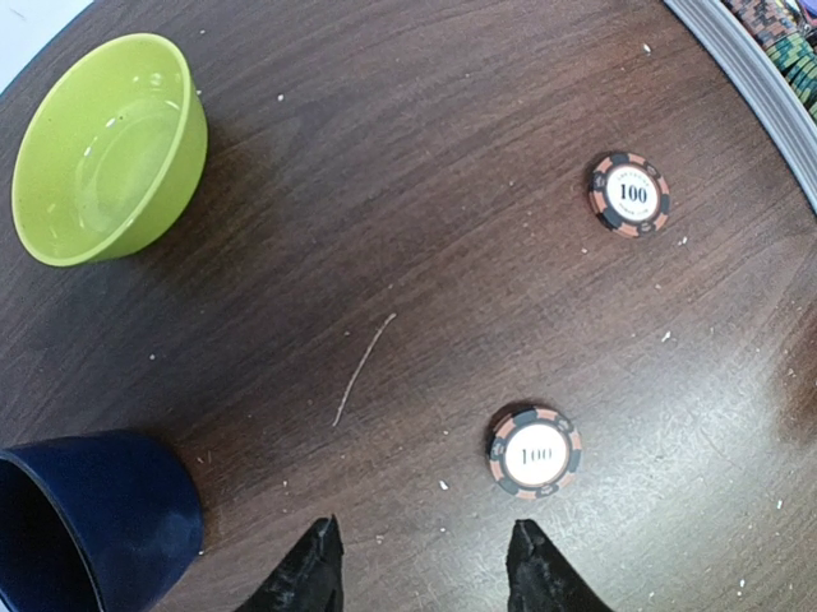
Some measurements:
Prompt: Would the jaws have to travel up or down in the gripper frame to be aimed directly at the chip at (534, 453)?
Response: down

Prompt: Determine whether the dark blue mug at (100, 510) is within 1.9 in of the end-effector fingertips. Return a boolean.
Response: false

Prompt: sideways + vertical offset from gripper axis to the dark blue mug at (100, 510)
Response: left: 4.4 in / down: 0.8 in

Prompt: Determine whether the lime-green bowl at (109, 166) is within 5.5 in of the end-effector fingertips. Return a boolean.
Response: false

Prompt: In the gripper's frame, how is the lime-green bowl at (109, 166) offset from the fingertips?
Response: left: 6.7 in / up: 3.4 in / forward: 5.2 in

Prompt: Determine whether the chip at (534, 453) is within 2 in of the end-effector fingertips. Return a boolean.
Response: false

